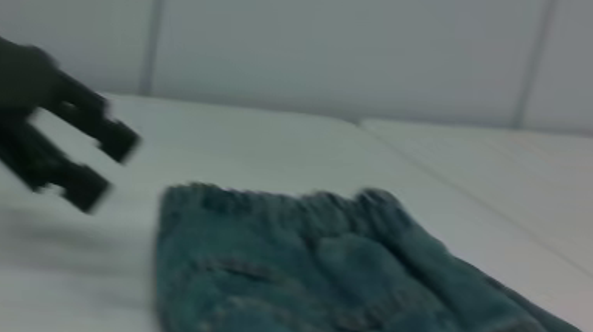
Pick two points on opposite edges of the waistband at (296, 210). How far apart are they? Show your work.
Actual size ≈ 12.1 cm
Edges: (160, 209), (405, 211)
Size in the image = √((405 - 160)² + (211 - 209)²) = 245 px
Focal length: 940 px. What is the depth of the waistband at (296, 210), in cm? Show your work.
Depth = focal length × actual size / size in the image = 940 × 12.1 / 245 = 46.4 cm
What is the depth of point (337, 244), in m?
0.446
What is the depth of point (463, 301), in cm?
40.8
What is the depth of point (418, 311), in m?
0.400
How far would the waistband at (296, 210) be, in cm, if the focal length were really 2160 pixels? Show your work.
Depth = focal length × actual size / size in the image = 2160 × 12.1 / 245 = 106.7 cm
